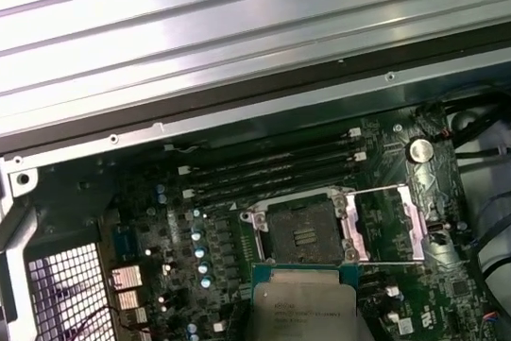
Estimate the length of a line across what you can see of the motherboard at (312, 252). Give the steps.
Actual size ≈ 28.5 cm
Edge pixels: (139, 279), (469, 229)
Apparent size = √((469 − 139)² + (279 − 229)²) = 334 px
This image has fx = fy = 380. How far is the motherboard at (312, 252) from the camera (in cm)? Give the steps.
Distance from the camera = focal length × actual size / apparent size = 380 × 28.5 / 334 = 32.4 cm
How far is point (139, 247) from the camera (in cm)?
33.3
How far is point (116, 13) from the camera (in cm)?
36.3
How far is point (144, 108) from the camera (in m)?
0.182
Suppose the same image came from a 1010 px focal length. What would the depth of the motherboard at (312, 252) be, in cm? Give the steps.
Distance from the camera = focal length × actual size / apparent size = 1010 × 28.5 / 334 = 86.2 cm
